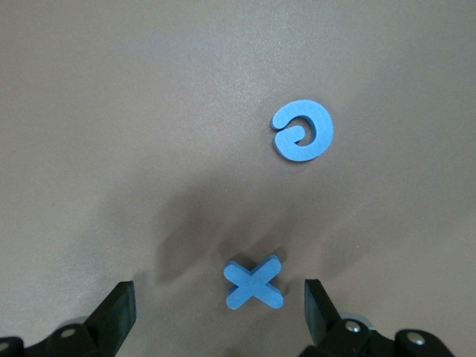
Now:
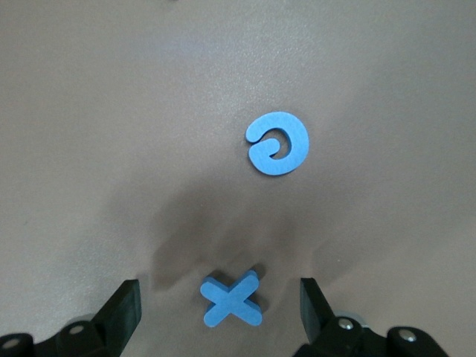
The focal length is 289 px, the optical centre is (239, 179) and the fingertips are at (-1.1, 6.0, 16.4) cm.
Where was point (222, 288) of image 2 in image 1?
[245, 272]
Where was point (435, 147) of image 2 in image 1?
[453, 138]
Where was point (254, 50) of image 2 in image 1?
[281, 40]
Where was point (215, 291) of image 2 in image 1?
[238, 274]
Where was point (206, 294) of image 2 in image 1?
[229, 277]
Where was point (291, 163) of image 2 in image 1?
[315, 150]
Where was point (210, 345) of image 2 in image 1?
[231, 327]
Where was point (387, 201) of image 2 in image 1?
[405, 189]
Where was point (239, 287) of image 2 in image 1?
[262, 271]
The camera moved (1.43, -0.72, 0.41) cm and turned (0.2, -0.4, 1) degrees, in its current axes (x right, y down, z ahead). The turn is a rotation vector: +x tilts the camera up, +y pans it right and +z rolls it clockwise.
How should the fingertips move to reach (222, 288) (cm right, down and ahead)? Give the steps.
Same point in image 1: (245, 272)
Lens distortion: small
With the camera's turn undone = (245, 272) rotated by (-0.2, 0.4, -1) degrees = (249, 273)
Disparity in x = 249 - 222 = 27 px
Pixels from centre = 249 - 239 = 10 px
Depth = (focal length × move right - pixels from centre × move ahead) / disparity = (289 × 1.43 - 10 × 0.41) / 27 = (413.27 - 4.1) / 27 = 409.17 / 27 = 15.2 cm
Right of the camera = (x - centre x) × depth / focal length = (222 - 239) × 15.2 / 289 = -0.9 cm
Down from the camera = (y - centre y) × depth / focal length = (288 - 179) × 15.2 / 289 = 5.7 cm
Offset = (right, down, depth) - fingertips = (-0.9, 5.7, 15.2) - (-1.1, 6.0, 16.4) = (0.2, -0.3, -1.2) cm
Between the fingers? yes
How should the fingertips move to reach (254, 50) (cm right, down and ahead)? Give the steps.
Same point in image 1: (281, 40)
Lens distortion: small
With the camera's turn undone = (281, 40) rotated by (-0.2, 0.4, -1) degrees = (281, 40)
Disparity in x = 281 - 254 = 27 px
Pixels from centre = 281 - 239 = 42 px
Depth = (focal length × move right - pixels from centre × move ahead) / disparity = (289 × 1.43 - 42 × 0.41) / 27 = (413.27 - 17.22) / 27 = 396.05 / 27 = 14.7 cm
Right of the camera = (x - centre x) × depth / focal length = (254 - 239) × 14.7 / 289 = 0.8 cm
Down from the camera = (y - centre y) × depth / focal length = (50 - 179) × 14.7 / 289 = -6.6 cm
Offset = (right, down, depth) - fingertips = (0.8, -6.6, 14.7) - (-1.1, 6.0, 16.4) = (1.9, -12.6, -1.7) cm
Between the fingers? no
